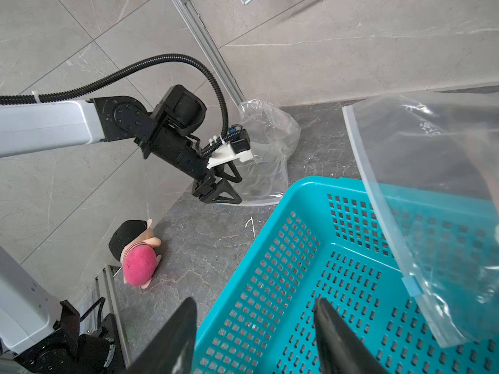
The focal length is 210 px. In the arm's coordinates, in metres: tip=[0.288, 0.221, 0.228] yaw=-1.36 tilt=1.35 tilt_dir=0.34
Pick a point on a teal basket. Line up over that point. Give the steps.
Teal basket: at (305, 260)
Going straight down, the gripper lands: below the picture
Gap right in the picture ≈ -0.026 m
Gap up in the picture ≈ 0.126 m
Picture right, in the arm's axes = (cos(yaw), sin(yaw)) = (cos(-1.36), sin(-1.36)) = (0.209, -0.978)
Picture up, in the arm's axes = (-sin(yaw), cos(yaw)) = (0.978, 0.209)
Move = gap right · picture right + gap up · picture up = -0.026 · (0.209, -0.978) + 0.126 · (0.978, 0.209) = (0.118, 0.052) m
New position = tip + move = (0.288, 0.221) + (0.118, 0.052) = (0.406, 0.273) m
Distance to move = √(0.118² + 0.052²) = 0.129 m
Lined up before the move (within 0.02 m)? 0.129 ≥ 0.02, so no
